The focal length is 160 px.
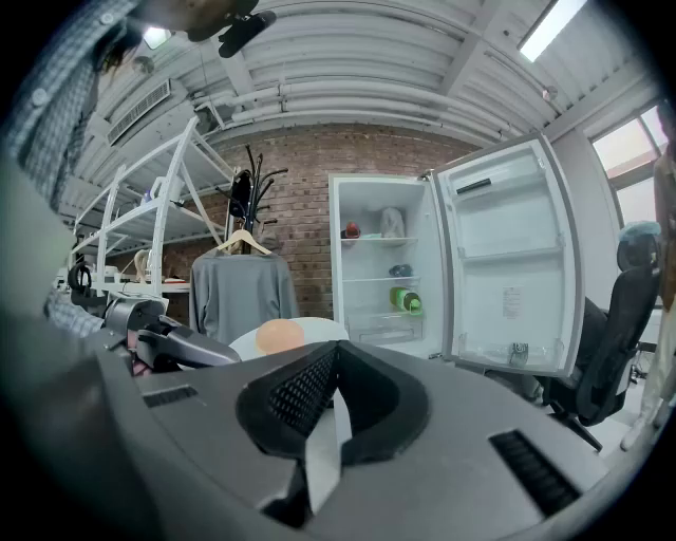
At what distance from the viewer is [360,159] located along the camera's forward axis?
1224 mm

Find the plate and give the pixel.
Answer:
(317, 328)

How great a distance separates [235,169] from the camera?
1102 mm

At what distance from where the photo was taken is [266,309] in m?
0.66

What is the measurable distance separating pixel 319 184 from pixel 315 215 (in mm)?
269

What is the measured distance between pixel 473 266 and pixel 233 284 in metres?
0.94

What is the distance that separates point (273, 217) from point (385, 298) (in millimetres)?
1028

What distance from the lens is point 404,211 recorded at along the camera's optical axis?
2.815 feet

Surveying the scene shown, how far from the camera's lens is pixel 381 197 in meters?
0.75

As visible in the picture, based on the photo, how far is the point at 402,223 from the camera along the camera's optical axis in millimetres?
865

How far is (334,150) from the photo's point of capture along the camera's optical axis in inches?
48.25

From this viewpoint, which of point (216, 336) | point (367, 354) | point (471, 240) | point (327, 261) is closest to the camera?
point (367, 354)

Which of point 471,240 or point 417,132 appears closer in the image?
point 471,240

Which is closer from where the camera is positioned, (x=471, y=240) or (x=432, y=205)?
(x=471, y=240)

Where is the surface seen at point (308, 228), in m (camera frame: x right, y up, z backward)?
(-0.228, 0.294, -1.183)

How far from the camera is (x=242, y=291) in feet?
2.07

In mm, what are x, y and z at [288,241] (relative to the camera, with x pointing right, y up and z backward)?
(-379, 198, -1173)

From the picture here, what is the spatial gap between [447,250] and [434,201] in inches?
8.79
